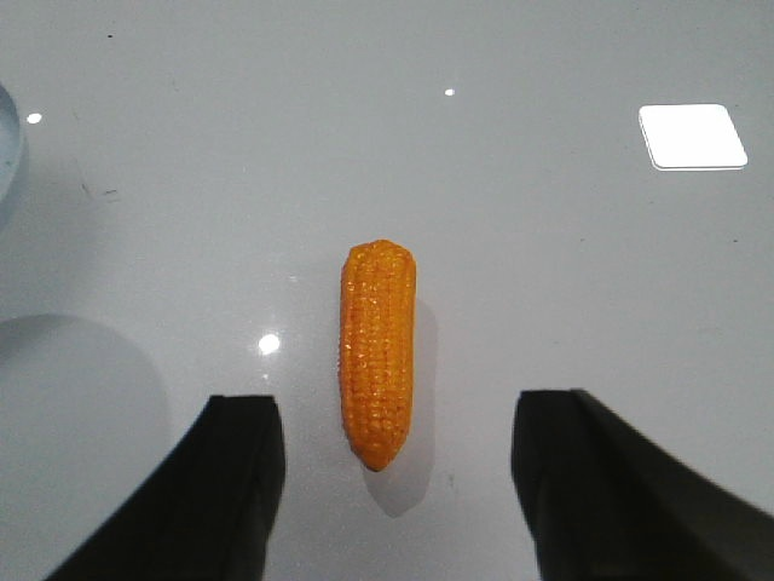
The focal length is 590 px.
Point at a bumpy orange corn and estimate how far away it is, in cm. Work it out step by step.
Pixel: (380, 269)
Edges: (373, 470), (379, 240)
Apparent size = sqrt((379 - 373)**2 + (470 - 240)**2) = 230 px
Physical size ~ 13.2 cm
Depth = focal length * physical size / apparent size = 590 * 13.2 / 230 = 33.9 cm
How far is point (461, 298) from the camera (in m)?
0.381
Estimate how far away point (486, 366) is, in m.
0.353
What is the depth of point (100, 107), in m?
0.510
